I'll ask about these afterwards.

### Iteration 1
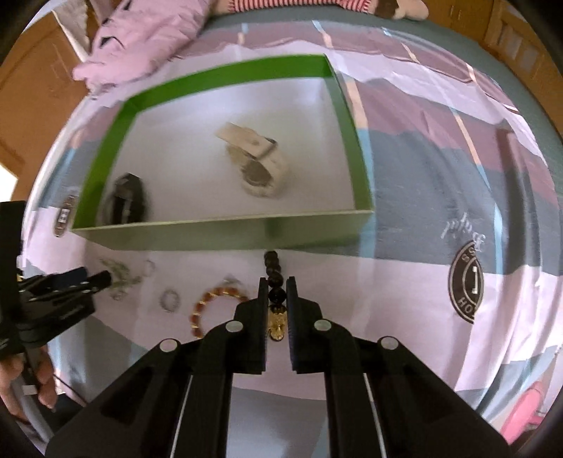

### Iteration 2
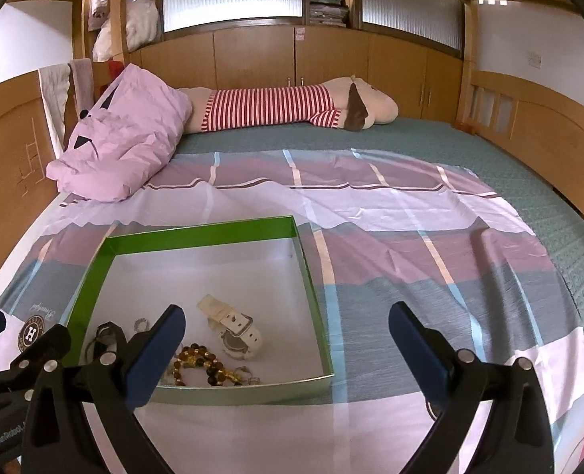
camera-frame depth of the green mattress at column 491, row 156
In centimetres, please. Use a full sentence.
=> From the viewpoint of this photo, the green mattress at column 491, row 156 is 83.3 cm away.
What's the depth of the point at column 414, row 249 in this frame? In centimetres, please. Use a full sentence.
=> The point at column 414, row 249 lies at roughly 37.0 cm from the camera.
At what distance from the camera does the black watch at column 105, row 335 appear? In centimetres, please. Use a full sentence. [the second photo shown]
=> From where the picture was taken, the black watch at column 105, row 335 is about 22.2 cm away.
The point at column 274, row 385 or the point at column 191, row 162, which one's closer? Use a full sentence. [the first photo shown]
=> Of the point at column 191, row 162 and the point at column 274, row 385, the lower depth value goes to the point at column 274, row 385.
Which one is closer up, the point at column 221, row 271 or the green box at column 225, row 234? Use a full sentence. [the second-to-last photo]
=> Looking at the point at column 221, row 271 and the green box at column 225, row 234, the camera sits closer to the green box at column 225, row 234.
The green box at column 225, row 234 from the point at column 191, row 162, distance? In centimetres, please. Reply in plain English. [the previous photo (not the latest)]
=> Straight-line distance, the green box at column 225, row 234 to the point at column 191, row 162: 13.8 cm.
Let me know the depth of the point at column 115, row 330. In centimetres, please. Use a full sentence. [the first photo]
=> The estimated depth of the point at column 115, row 330 from the camera is 18.0 cm.
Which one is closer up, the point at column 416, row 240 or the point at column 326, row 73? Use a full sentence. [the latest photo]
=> The nearer to the camera, of the point at column 416, row 240 and the point at column 326, row 73, is the point at column 416, row 240.
